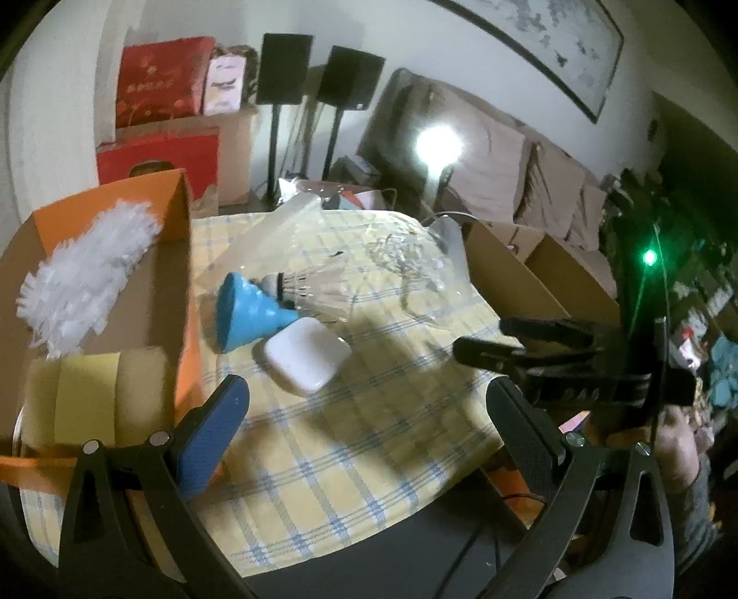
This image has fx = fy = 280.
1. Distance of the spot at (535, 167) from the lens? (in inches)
~45 in.
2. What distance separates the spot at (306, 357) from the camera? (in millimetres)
~222 mm.
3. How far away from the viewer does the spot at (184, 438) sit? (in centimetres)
~6 cm.
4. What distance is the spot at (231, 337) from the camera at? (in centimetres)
~20 cm.
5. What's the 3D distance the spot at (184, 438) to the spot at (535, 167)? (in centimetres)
~157 cm.
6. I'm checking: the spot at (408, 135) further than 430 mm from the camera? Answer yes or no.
Yes.
